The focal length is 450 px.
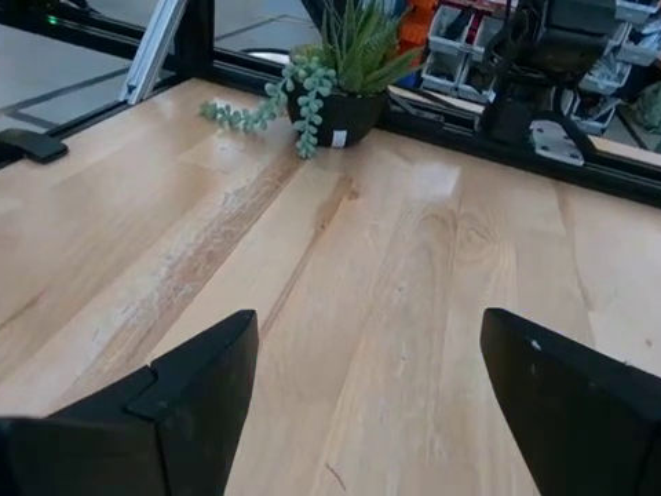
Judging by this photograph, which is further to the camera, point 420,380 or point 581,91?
point 581,91

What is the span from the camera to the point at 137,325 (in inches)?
8.90

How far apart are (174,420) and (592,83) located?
2069 mm

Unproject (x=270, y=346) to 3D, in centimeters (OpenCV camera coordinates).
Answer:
(-3.1, 5.1, 23.1)

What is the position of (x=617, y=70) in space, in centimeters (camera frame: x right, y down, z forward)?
(107.5, -66.3, 166.9)

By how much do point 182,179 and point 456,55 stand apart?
1.76 meters

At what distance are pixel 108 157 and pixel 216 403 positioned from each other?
32.6 cm

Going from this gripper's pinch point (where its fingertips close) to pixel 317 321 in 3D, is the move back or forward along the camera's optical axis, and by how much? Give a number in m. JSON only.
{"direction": "forward", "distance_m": 0.141}

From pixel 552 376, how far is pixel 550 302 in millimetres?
247

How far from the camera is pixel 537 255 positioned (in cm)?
34.3

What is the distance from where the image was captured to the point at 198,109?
447 mm

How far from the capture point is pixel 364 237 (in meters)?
0.32

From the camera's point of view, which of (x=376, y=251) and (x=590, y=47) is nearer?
(x=376, y=251)

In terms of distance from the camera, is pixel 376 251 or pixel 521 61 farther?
pixel 521 61

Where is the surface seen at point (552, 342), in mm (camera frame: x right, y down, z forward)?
(42, 18, 85)

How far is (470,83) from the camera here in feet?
6.08

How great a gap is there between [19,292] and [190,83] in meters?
0.34

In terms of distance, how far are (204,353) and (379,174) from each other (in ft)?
1.12

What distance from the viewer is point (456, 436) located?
0.684ft

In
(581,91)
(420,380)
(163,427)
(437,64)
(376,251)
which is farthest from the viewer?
(437,64)

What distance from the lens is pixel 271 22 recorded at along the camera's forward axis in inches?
148.13

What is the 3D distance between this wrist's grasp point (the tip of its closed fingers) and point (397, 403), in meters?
0.12

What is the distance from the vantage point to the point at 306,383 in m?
0.22

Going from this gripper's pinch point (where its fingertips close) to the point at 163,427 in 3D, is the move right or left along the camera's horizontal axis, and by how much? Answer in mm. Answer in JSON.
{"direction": "left", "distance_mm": 32}

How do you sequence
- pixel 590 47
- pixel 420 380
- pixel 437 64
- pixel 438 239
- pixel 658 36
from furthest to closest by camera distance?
1. pixel 437 64
2. pixel 658 36
3. pixel 590 47
4. pixel 438 239
5. pixel 420 380

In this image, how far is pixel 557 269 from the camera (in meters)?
0.33

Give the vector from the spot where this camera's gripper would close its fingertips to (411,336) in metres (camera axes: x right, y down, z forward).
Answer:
(0.036, 0.031, 0.144)
